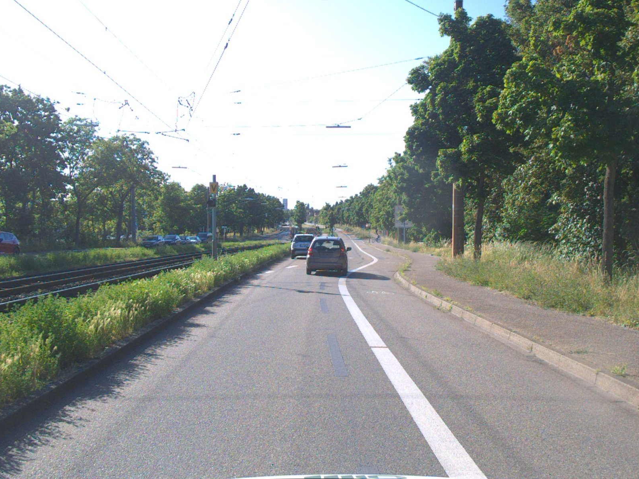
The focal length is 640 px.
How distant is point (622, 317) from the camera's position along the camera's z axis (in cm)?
1075

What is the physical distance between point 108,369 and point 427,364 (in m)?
3.82

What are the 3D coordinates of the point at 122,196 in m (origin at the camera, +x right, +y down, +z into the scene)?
(-23.21, -4.87, 75.93)

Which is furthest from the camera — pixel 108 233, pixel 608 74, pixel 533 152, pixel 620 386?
pixel 108 233

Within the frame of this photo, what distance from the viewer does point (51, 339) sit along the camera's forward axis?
6.58 m

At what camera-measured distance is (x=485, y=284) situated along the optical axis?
18.9m

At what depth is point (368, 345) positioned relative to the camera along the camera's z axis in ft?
30.4

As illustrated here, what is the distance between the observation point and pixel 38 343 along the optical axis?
20.6ft

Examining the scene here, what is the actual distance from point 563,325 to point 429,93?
15434 mm

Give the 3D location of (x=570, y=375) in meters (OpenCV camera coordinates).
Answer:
(2.94, 1.52, 7.56)

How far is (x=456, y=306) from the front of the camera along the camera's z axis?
13861mm

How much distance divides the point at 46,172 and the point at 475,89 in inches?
1849

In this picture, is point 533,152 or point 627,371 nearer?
point 627,371

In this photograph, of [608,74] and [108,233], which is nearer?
[608,74]

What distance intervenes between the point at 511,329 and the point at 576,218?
1676cm

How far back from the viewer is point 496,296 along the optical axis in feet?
51.4

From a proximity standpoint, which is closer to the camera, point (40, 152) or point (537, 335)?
point (537, 335)

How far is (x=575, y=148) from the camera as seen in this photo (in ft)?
43.5

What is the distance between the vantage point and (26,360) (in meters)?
5.95

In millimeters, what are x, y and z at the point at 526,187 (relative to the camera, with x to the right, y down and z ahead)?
(9157, -2193, 28417)

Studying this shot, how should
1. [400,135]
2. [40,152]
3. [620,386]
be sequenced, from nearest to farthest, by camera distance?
[620,386] → [400,135] → [40,152]

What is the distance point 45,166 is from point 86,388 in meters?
57.7

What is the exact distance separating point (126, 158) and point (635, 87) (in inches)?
2369
